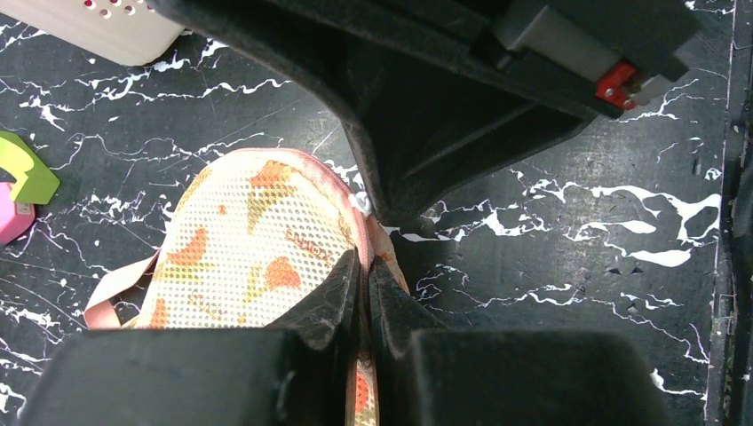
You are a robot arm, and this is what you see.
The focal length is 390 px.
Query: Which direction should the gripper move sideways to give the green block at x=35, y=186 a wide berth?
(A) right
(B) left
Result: (A) right
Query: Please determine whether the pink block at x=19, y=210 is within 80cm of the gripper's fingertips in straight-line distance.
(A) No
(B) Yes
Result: (B) Yes
